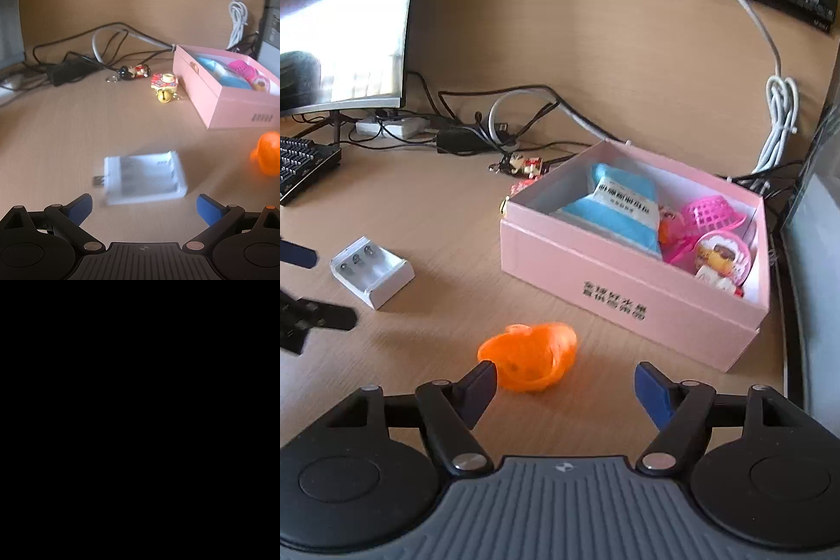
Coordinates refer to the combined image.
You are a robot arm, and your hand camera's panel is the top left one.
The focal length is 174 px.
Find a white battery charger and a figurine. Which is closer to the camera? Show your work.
White battery charger: at (144, 177), depth ≈ 17.3 cm
Figurine: at (135, 71), depth ≈ 31.5 cm
Comparison: 17.3 < 31.5
Closer to the camera: white battery charger
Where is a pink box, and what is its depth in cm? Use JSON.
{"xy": [231, 105], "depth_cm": 20.5}
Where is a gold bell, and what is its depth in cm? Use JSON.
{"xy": [163, 92], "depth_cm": 27.2}
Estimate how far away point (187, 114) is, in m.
0.265
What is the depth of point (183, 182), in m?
0.170
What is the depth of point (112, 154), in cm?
20.9
